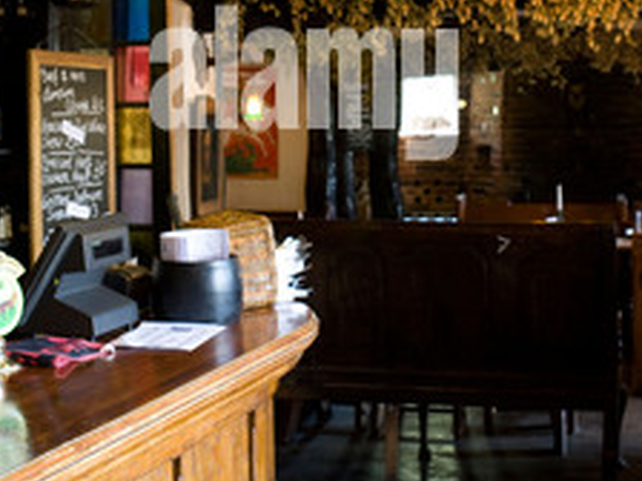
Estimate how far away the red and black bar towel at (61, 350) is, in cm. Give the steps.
Endpoints: (6, 346), (114, 354)
Real size: about 25.1 cm
Size in the image = sqrt((114 - 6)^2 + (354 - 346)^2) = 108 px
Focal length: about 1050 px
Distance = focal length * real size / size in the image = 1050 * 25.1 / 108 = 244.0 cm
